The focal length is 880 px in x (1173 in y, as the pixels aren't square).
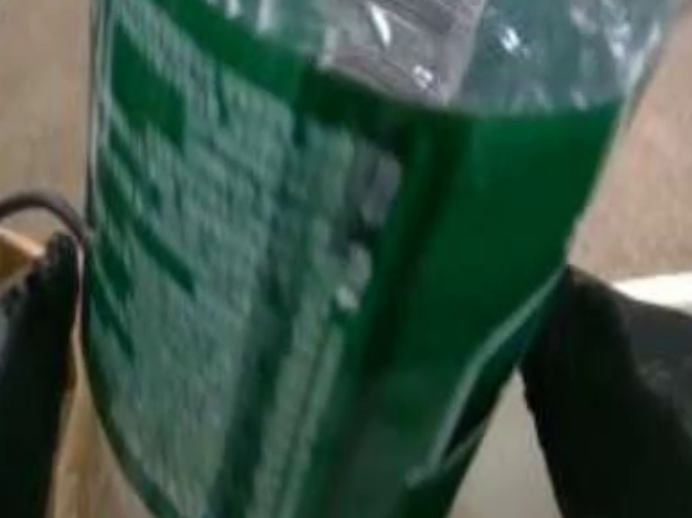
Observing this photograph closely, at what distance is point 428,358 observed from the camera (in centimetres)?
9.8

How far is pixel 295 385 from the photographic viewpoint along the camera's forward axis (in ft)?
0.317

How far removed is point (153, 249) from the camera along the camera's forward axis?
9.6 centimetres

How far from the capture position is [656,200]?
114.9 cm

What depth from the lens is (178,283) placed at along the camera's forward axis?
95 millimetres

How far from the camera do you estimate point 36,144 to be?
1006 millimetres
